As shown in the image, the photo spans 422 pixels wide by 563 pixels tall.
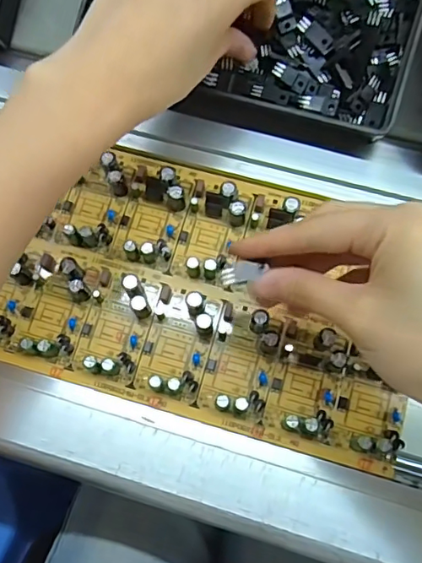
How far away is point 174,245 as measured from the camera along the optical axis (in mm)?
321

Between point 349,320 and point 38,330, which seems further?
point 38,330

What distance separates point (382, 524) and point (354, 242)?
7.12 inches

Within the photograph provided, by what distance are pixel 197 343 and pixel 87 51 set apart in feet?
0.528

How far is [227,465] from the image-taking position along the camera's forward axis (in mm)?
273

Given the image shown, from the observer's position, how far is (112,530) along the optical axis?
1.369 ft

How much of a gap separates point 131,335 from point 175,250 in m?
0.059

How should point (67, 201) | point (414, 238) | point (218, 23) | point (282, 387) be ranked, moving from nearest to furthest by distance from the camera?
point (414, 238)
point (218, 23)
point (282, 387)
point (67, 201)

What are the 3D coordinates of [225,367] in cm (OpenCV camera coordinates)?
(0.8, 5.0, 29.9)

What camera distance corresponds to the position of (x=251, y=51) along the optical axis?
1.014 feet

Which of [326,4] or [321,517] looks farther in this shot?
[326,4]

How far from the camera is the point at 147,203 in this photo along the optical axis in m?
0.330

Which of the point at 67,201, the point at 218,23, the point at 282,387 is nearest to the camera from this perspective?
the point at 218,23

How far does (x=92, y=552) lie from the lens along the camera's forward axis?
41.5 cm

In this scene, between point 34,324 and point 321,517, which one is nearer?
point 321,517

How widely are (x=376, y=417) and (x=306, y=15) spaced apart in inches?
9.14

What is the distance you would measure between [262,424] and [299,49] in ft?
0.713

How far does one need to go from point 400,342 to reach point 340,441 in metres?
0.118

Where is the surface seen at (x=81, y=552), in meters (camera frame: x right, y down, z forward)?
(-0.108, 0.226, 0.422)

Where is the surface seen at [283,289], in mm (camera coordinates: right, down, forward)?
(31, 4, 225)

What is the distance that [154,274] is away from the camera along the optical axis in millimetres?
317

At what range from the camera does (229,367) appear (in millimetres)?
299

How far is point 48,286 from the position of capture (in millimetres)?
316
